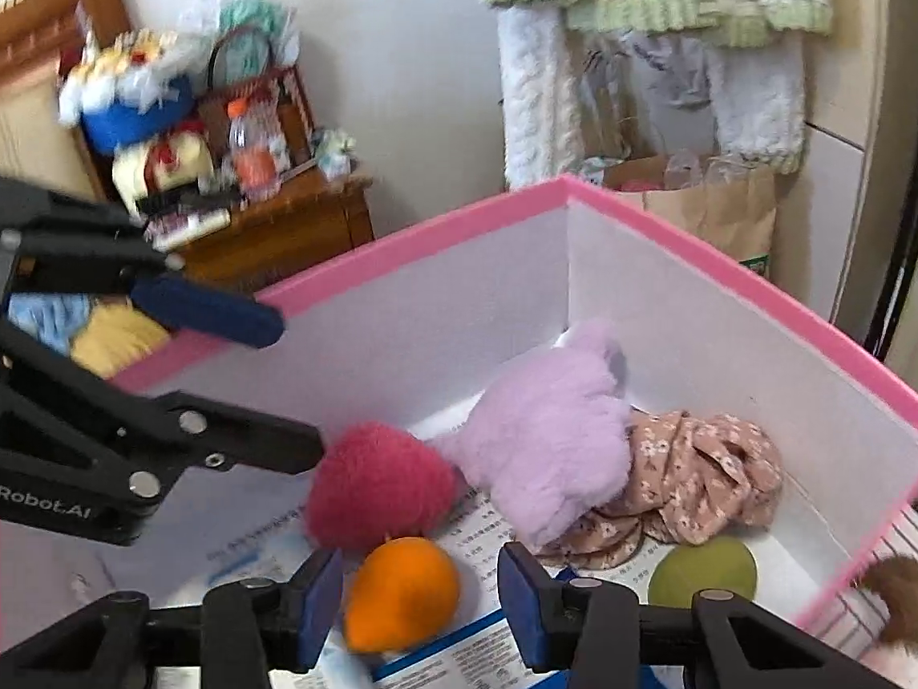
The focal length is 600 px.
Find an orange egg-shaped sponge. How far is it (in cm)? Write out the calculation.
Position in the image: (404, 594)
Opposite edges: (402, 538), (402, 650)
Span in pixels = 650 - 538 = 112 px
Actual span ≈ 4.1 cm
Distance = focal length · actual span / span in pixels = 600 · 4.1 / 112 = 22.0 cm
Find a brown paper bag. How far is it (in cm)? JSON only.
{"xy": [733, 217], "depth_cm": 83.3}
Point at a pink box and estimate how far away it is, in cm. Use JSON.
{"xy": [399, 330], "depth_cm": 25.7}
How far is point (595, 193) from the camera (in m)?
0.237
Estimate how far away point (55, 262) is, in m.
0.153
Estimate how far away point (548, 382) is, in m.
0.232
